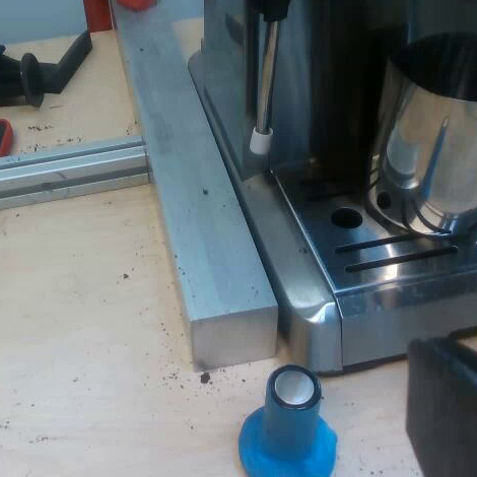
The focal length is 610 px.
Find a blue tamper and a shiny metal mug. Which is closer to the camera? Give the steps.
Blue tamper: pixel (285, 440), depth ≈ 29.5 cm
Shiny metal mug: pixel (430, 156), depth ≈ 32.8 cm
Comparison: 29.5 < 32.8
Closer to the camera: blue tamper
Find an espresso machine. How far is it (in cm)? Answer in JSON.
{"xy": [344, 98], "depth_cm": 37.3}
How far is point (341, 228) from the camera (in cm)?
36.5
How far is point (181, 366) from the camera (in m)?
0.378
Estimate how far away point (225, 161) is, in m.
0.431
